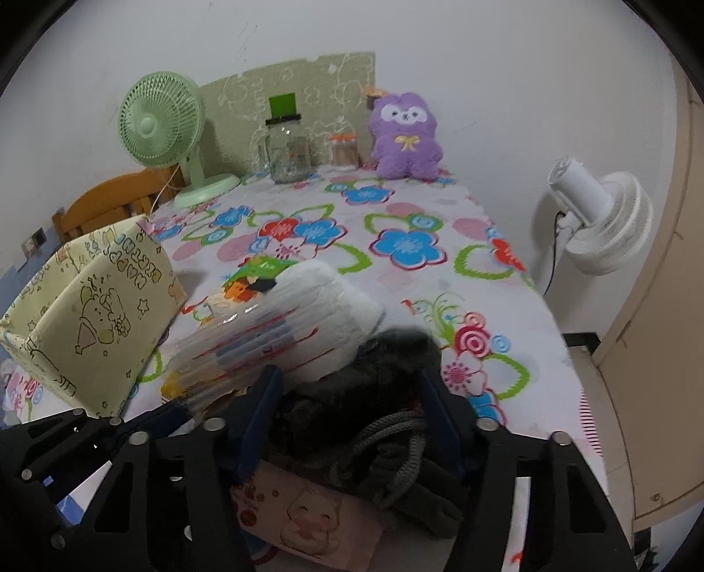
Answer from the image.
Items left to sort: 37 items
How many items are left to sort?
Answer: There are 37 items left to sort.
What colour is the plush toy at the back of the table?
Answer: Purple
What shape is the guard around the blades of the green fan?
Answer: Round
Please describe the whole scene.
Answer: A table with a flowery cloth stands against a pale wall, with a green fan, a glass jar and a plush toy towards the back. Nearer the camera are a patterned fabric bin, some plastic-wrapped packets and a dark bundle with a grey cord, with black gripper fingers in front. A white fan is to the right of the table, close to a door.
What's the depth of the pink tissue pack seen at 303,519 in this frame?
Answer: 9.3 centimetres
